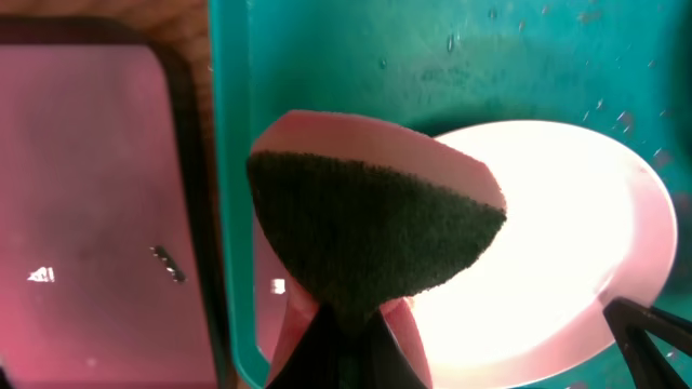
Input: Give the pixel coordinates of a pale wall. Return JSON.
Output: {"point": null}
